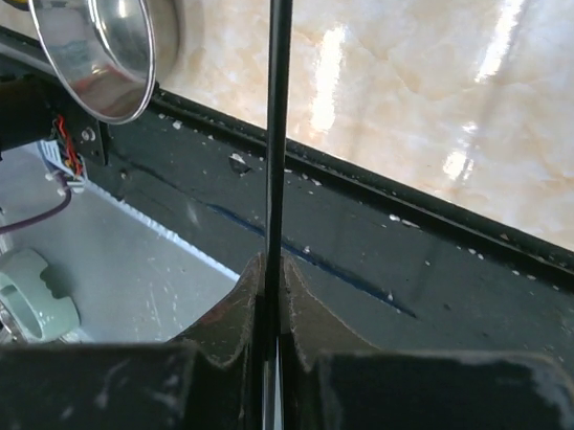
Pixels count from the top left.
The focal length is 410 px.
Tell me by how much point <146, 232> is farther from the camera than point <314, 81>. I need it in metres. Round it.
Approx. 0.18 m.

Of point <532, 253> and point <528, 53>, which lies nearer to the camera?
Point <528, 53>.

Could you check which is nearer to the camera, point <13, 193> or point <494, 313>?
Point <494, 313>.

